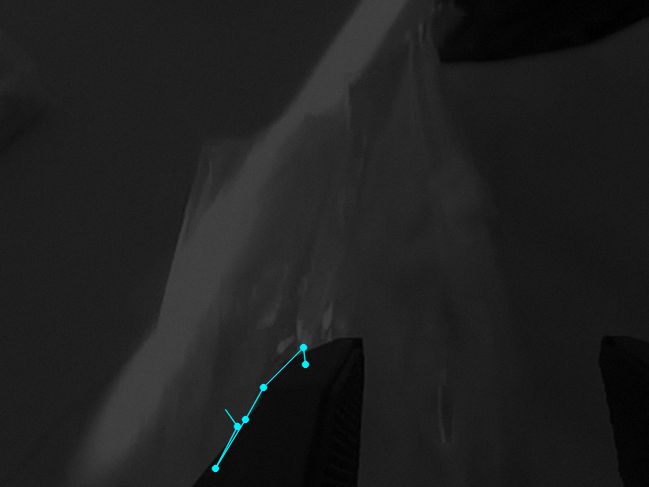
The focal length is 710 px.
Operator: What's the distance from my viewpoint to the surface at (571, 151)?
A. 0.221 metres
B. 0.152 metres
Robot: A. 0.221 metres
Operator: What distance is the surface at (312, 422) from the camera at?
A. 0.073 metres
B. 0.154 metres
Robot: A. 0.073 metres
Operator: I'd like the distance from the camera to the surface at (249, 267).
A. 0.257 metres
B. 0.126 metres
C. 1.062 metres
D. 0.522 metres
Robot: A. 0.257 metres
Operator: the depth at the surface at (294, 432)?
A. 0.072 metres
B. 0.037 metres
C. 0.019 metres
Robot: A. 0.072 metres
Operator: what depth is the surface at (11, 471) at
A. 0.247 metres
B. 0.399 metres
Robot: A. 0.247 metres
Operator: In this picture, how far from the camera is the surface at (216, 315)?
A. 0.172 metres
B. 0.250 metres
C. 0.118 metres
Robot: B. 0.250 metres
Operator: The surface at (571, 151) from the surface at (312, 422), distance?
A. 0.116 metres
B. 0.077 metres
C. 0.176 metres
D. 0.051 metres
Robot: C. 0.176 metres
